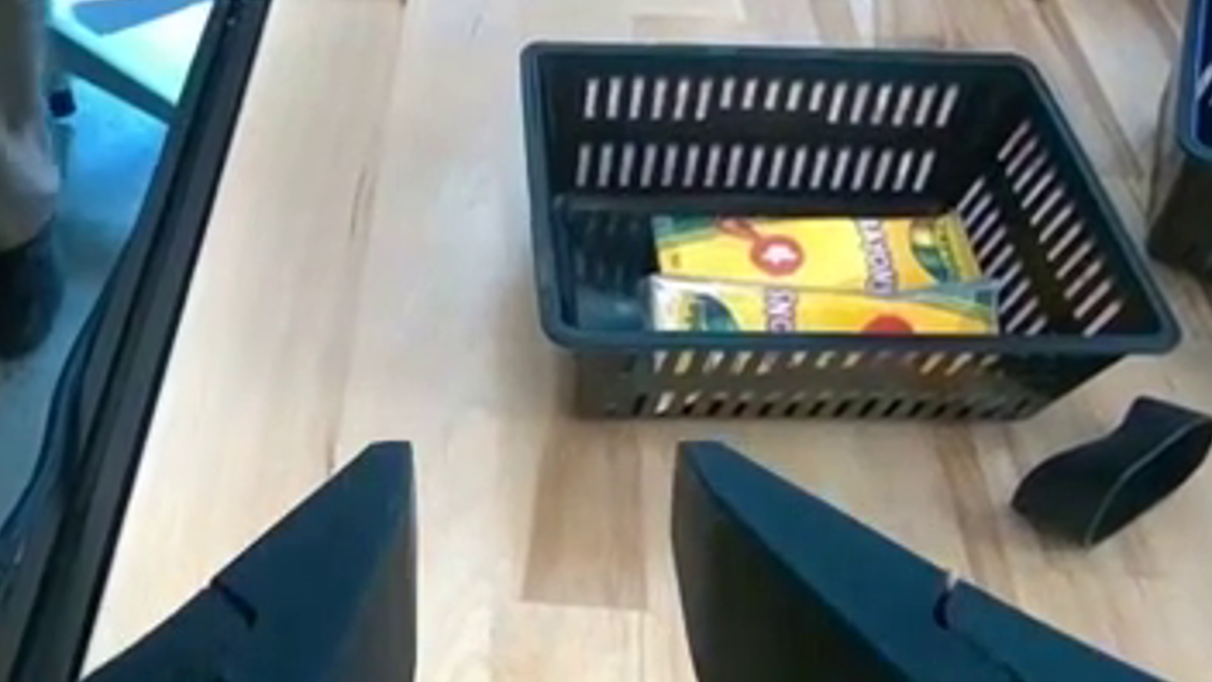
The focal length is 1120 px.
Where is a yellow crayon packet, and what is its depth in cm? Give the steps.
Location: (693, 304)
Edge pixels: (647, 302), (998, 325)
Size in pixels = sqrt((998 - 647)^2 + (325 - 302)^2) = 352 px
Actual size: about 9.4 cm
Depth = focal length * actual size / size in pixels = 1120 * 9.4 / 352 = 29.9 cm
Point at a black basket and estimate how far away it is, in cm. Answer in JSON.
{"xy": [680, 132], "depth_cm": 34.6}
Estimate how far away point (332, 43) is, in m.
0.416
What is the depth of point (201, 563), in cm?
27.8
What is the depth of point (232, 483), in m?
0.293
